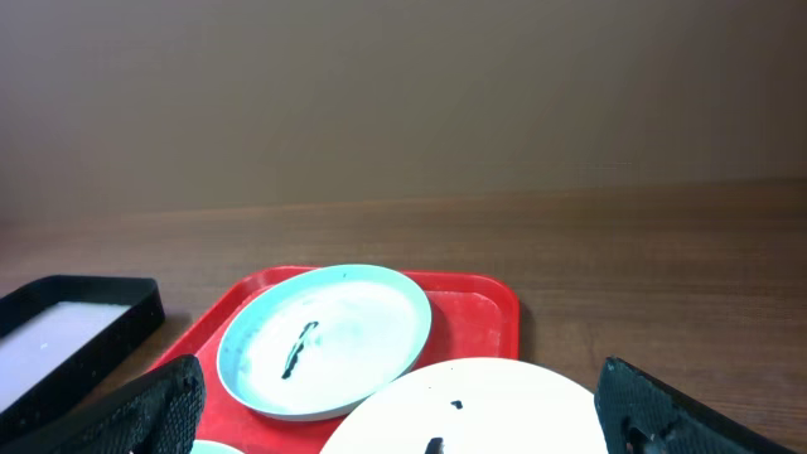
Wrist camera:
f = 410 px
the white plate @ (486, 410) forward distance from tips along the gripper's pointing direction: 12.5 cm.
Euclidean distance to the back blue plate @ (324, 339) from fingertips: 29.5 cm.
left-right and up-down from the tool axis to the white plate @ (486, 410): 5.7 cm to the right, 15.5 cm down.
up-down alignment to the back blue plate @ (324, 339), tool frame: 17.9 cm down.
